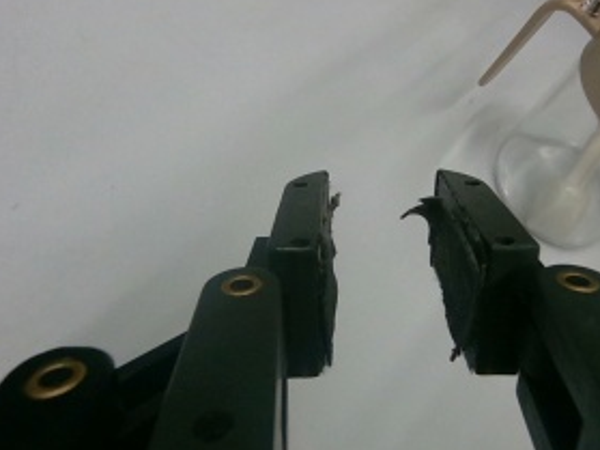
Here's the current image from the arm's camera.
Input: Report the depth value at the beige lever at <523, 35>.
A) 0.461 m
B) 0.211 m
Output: B
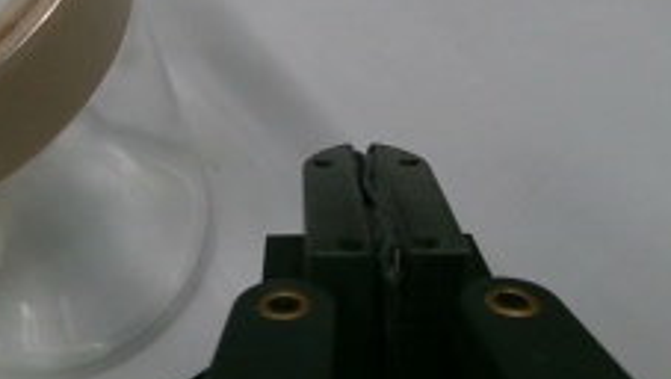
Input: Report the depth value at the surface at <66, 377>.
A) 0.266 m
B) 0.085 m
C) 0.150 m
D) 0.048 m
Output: C
